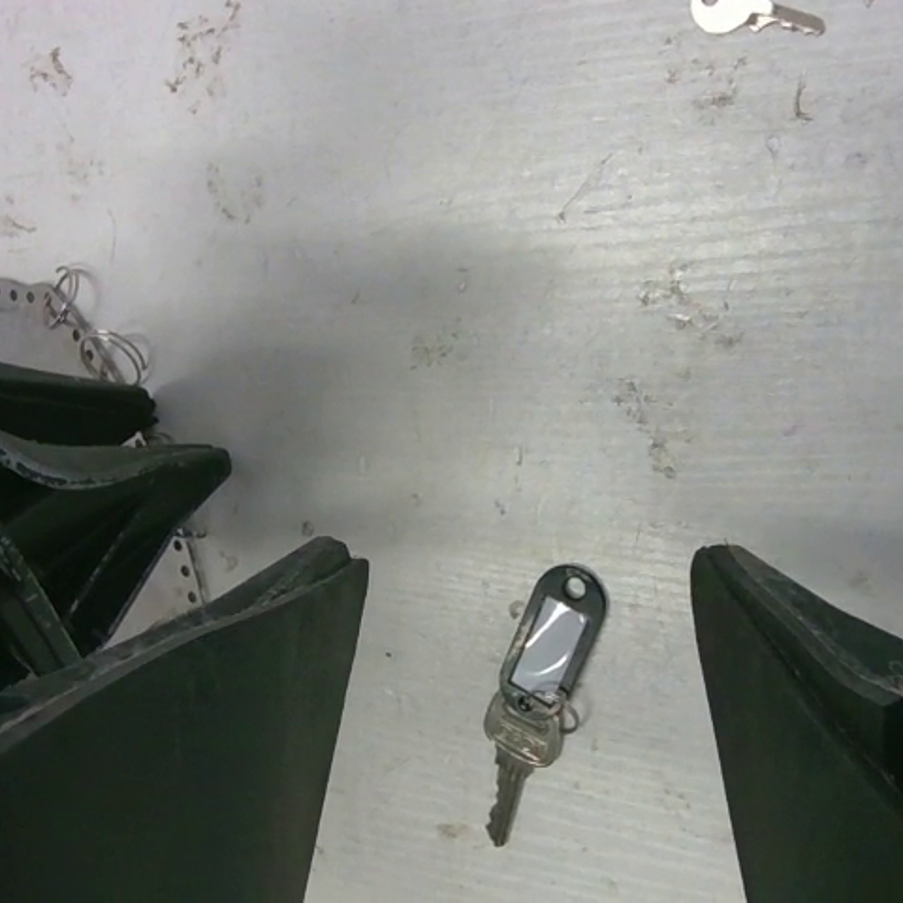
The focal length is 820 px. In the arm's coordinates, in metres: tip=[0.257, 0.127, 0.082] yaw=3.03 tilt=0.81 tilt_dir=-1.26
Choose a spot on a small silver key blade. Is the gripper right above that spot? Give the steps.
Small silver key blade: at (508, 770)
Where the gripper would land: (644, 475)
Error right in the image: about -0.041 m
Error up in the image: about -0.096 m
Image right, in the arm's axes = (cos(yaw), sin(yaw)) = (cos(3.03), sin(3.03)) = (-0.994, 0.111)
Image up, in the arm's axes = (-sin(yaw), cos(yaw)) = (-0.111, -0.994)
Move = error right * image right + error up * image up = -0.041 * (-0.994, 0.111) + (-0.096) * (-0.111, -0.994) = (0.051, 0.091) m
Goal = tip + move = (0.257, 0.127) + (0.051, 0.091) = (0.308, 0.218) m
Distance to move = sqrt(0.051^2 + 0.091^2) = 0.104 m
Lined up (within 0.02 m)? 0.104 >= 0.02, so no
